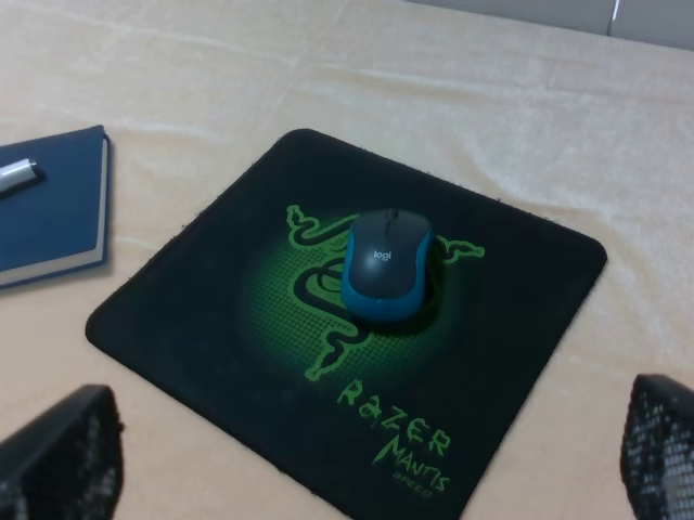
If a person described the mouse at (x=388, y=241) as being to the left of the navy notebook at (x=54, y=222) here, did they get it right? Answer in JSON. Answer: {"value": "no"}
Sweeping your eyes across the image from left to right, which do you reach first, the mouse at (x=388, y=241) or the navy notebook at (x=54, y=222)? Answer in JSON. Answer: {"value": "the navy notebook"}
